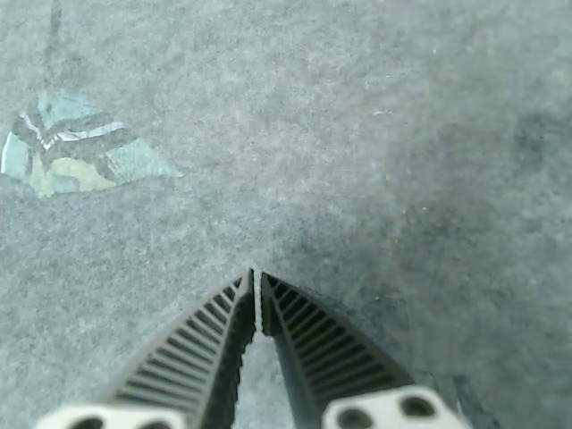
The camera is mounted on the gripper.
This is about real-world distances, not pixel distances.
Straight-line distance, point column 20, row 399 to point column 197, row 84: 0.155 m.
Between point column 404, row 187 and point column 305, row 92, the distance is 0.059 m.
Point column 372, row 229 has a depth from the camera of 0.153 m.
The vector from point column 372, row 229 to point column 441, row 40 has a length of 0.083 m.
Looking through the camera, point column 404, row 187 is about 0.154 m away.
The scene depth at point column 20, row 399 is 0.168 m.
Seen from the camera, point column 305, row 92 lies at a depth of 0.173 m.
